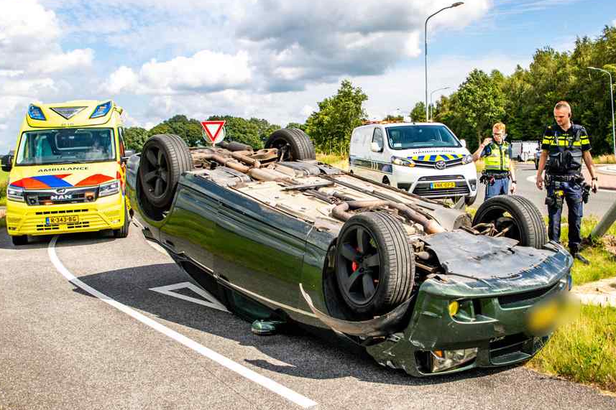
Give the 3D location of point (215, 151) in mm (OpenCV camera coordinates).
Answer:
(-1058, -629, 7391)

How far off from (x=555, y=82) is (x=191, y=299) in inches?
2714

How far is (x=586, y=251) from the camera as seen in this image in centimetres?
834

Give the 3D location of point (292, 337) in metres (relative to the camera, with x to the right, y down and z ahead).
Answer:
(-0.13, 1.17, 5.60)

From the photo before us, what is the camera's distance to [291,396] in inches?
170

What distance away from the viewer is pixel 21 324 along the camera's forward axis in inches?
258

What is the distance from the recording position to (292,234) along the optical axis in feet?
16.6

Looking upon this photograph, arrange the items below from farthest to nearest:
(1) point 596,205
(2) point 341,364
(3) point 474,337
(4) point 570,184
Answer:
(1) point 596,205
(4) point 570,184
(2) point 341,364
(3) point 474,337

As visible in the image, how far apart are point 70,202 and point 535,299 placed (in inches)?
356

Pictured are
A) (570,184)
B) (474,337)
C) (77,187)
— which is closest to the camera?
(474,337)

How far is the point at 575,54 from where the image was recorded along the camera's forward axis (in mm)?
68555

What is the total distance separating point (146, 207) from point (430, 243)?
11.7ft

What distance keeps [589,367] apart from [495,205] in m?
1.63

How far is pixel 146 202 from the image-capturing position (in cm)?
701

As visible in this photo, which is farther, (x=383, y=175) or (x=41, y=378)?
(x=383, y=175)

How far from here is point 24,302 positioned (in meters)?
7.50

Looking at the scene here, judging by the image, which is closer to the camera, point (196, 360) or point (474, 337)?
point (474, 337)

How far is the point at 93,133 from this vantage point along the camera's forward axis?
40.7 feet

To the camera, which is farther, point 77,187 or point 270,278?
point 77,187

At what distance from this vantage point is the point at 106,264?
957 cm

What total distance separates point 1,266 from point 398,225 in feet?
25.3

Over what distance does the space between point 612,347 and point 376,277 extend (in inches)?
76.2

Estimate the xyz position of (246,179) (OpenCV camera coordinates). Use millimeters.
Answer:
(-605, -262, 6380)
